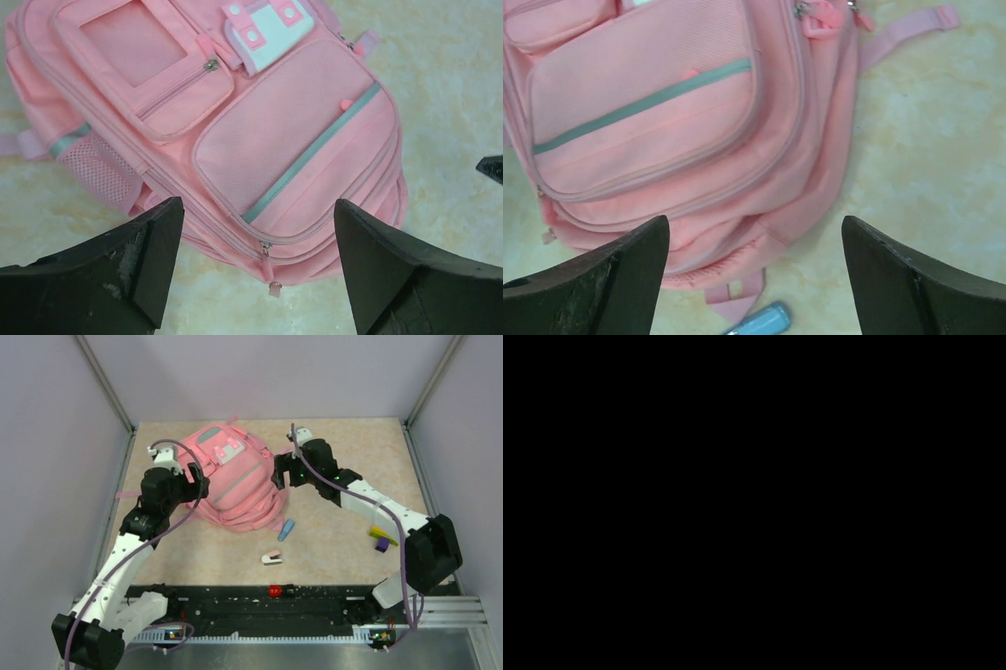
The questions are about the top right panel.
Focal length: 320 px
Q1. Could you work out how far sideways the hand has to go to line up with the blue tube @ 751,329 in m?
A1. 0.009 to the left

